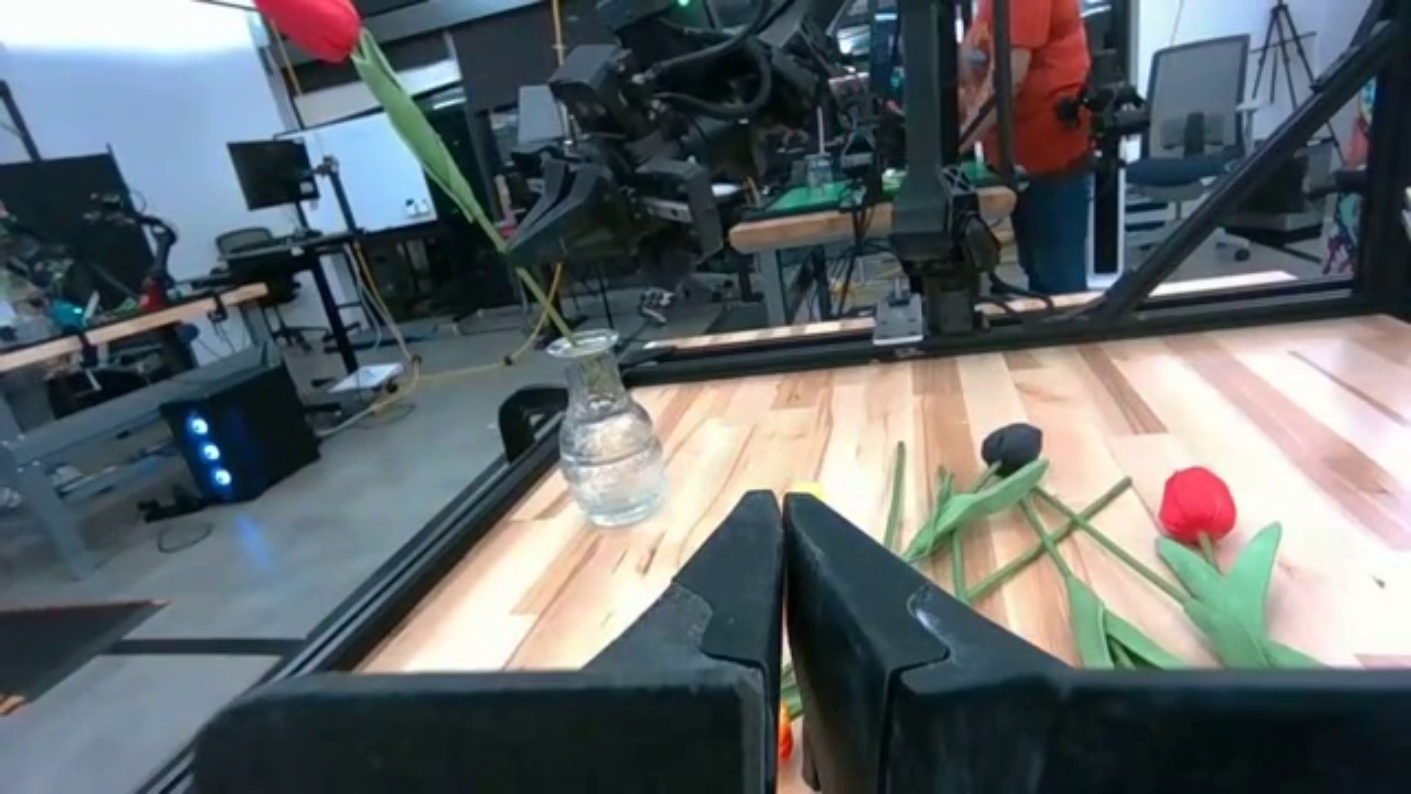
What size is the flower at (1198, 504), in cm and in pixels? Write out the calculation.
Real size ≈ 4.0 cm
Edges: (1198, 468), (1198, 541)
Size in pixels = 541 − 468 = 73 px
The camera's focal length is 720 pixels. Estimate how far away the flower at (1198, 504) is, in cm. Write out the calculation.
Distance = focal length × real size / size in pixels = 720 × 4.0 / 73 = 39.5 cm
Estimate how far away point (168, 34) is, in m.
4.330
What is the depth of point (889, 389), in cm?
67.0
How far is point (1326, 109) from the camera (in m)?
0.585
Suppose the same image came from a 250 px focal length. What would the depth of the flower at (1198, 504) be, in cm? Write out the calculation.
Distance = focal length × real size / size in pixels = 250 × 4.0 / 73 = 13.7 cm
